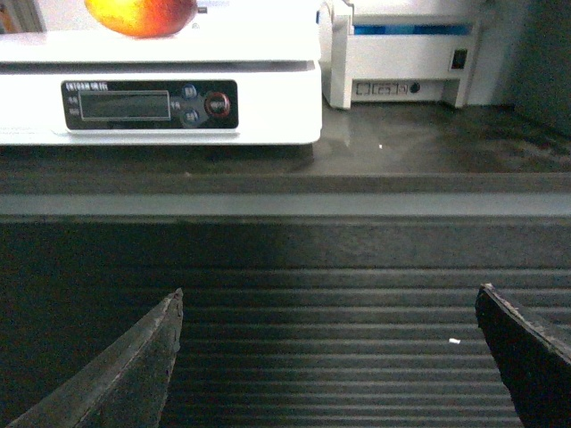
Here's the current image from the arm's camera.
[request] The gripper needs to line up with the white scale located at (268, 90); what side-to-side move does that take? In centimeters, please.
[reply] 3.0 cm to the left
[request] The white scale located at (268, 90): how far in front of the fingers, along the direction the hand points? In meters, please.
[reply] 0.208 m
